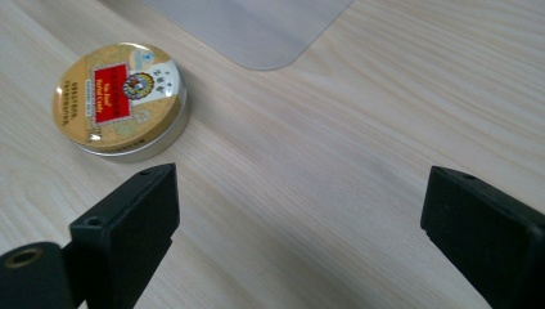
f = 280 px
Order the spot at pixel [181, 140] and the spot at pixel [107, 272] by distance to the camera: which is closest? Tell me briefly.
the spot at pixel [107, 272]
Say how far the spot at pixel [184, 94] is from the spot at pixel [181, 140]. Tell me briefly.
Around 2.7 cm.
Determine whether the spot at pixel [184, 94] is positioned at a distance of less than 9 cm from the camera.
No.
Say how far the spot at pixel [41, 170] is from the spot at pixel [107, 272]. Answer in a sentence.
It comes to 14.0 cm.
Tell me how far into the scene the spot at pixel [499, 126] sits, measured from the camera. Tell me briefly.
Close to 16.5 cm.
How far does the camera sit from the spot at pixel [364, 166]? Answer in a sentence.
That's 15.7 cm.
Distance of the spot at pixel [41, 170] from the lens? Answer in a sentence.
It's 15.9 cm away.
